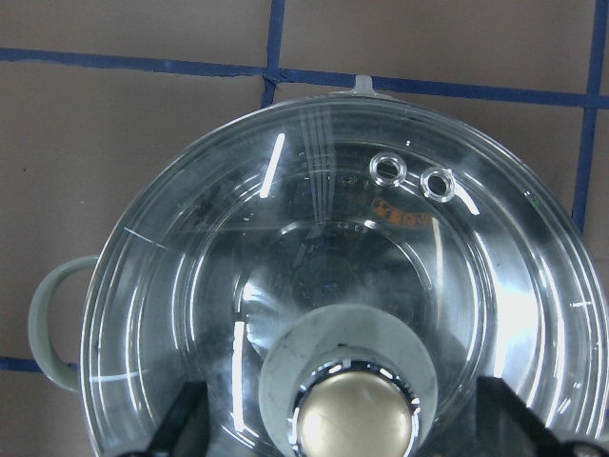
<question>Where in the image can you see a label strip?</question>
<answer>This image doesn't seem to have a label strip in it.</answer>
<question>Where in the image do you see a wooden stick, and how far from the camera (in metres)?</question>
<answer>I can't answer that: there isn't a wooden stick in the photo.</answer>
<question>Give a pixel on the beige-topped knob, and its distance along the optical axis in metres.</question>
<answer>357,419, 0.143 meters</answer>
